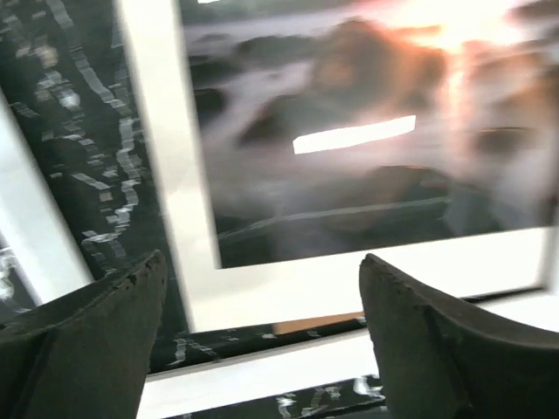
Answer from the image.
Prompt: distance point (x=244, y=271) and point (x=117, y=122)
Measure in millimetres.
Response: The distance is about 117 millimetres.

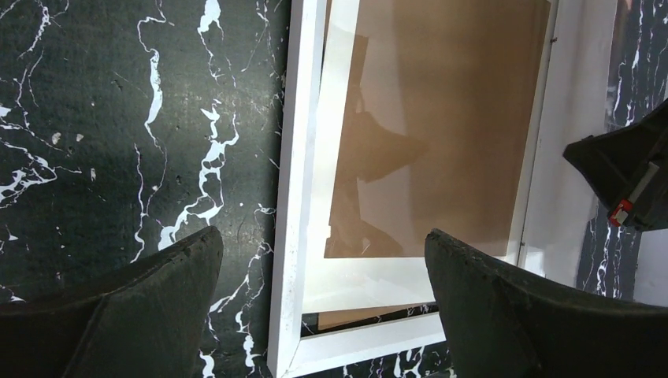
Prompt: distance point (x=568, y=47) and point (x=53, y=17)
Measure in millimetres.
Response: The distance is about 522 millimetres.

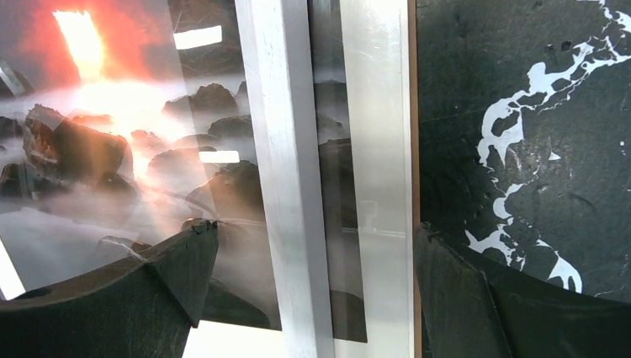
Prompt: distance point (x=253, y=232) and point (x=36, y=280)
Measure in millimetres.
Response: The distance is about 190 millimetres.

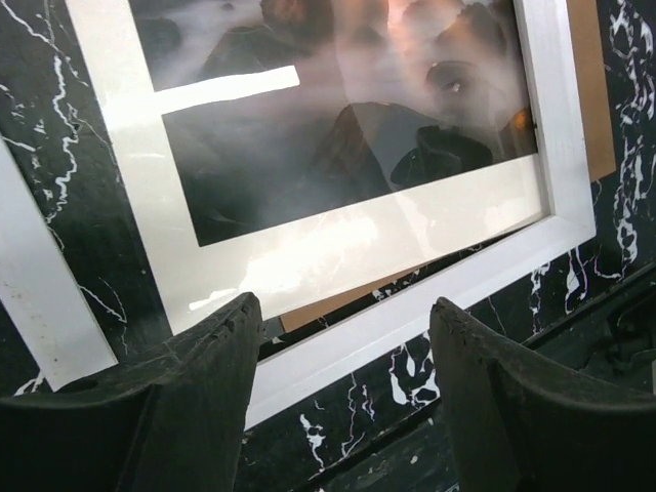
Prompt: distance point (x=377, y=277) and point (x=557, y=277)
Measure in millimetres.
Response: The distance is about 169 millimetres.

